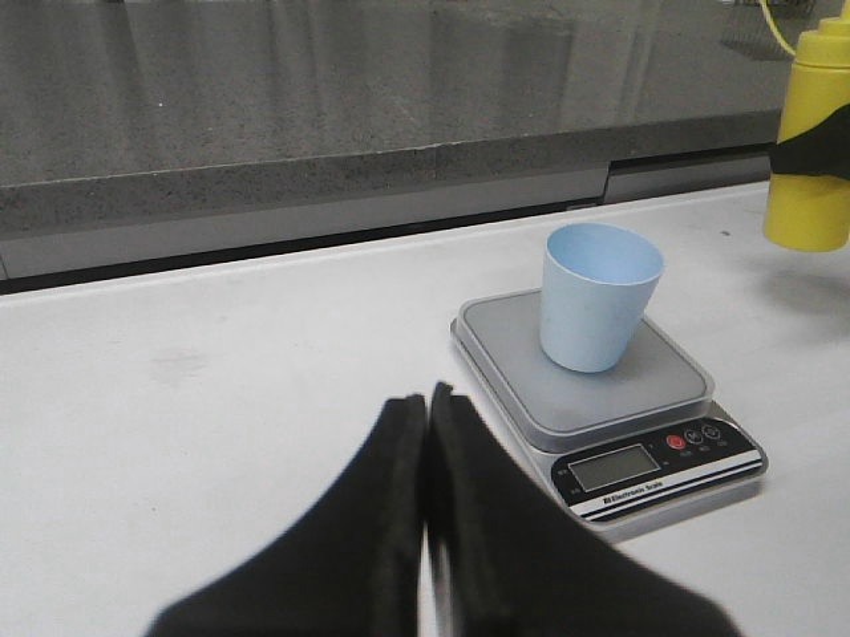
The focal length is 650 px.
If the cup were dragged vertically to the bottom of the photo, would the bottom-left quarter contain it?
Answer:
No.
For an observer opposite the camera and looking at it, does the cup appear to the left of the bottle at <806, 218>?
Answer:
No.
